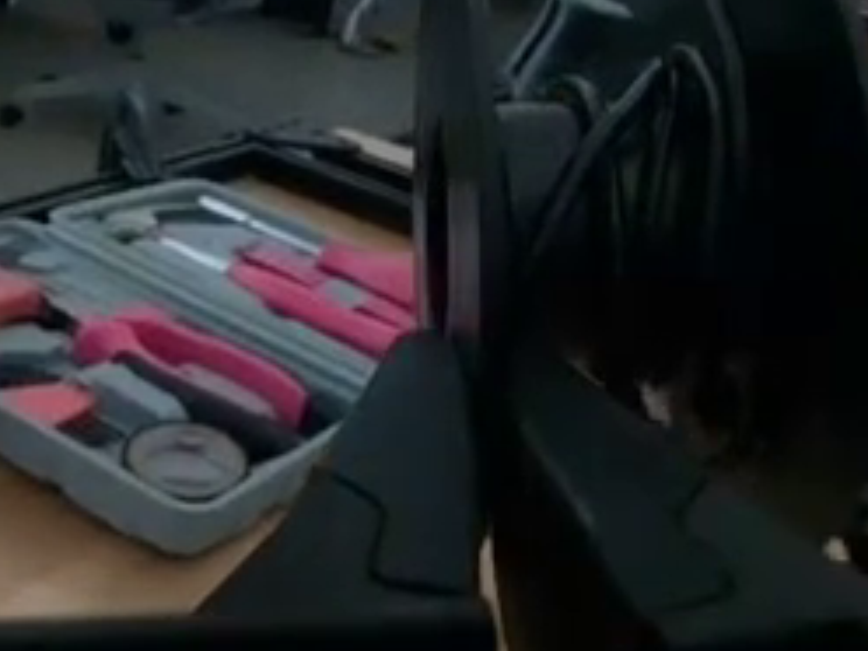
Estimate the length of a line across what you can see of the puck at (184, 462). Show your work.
Physical size ≈ 4.0 cm
Opposite edges: (127, 462), (246, 462)
Size in pixels = 246 − 127 = 119 px
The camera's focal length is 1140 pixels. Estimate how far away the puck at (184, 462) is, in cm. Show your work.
Depth = focal length × physical size / size in pixels = 1140 × 4.0 / 119 = 38.3 cm
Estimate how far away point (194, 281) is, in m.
0.512
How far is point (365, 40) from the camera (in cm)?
442.6
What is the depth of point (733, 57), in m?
0.122
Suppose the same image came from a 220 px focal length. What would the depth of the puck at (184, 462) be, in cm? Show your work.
Depth = focal length × physical size / size in pixels = 220 × 4.0 / 119 = 7.4 cm
